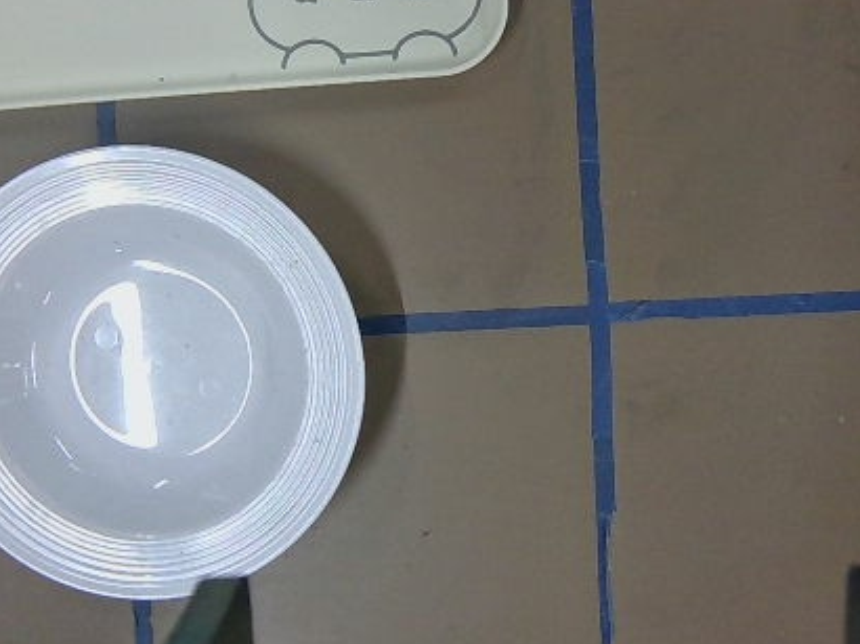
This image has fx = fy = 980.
In the left-right direction, how far is the plate near (137, 368) from the fingers? Report lengths in centimetres.
Around 18.4 centimetres to the left.
What forward distance along the gripper's axis separates the fingertips from the plate near (137, 368)? Report lengths in centimetres.
The plate near (137, 368) is 33.9 centimetres ahead.
